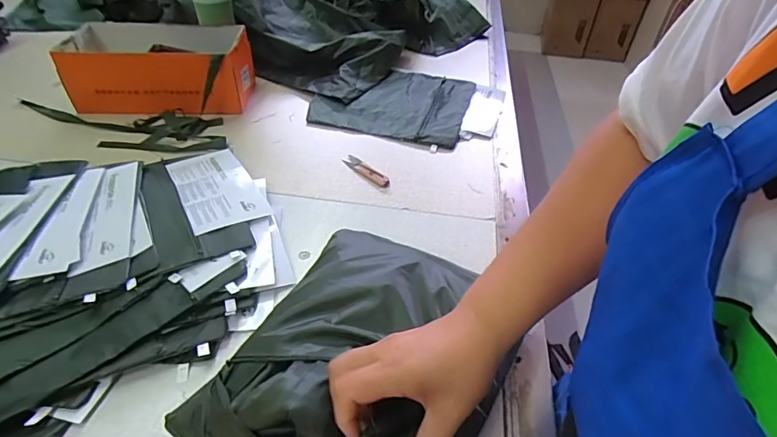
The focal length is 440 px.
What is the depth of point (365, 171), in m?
0.704
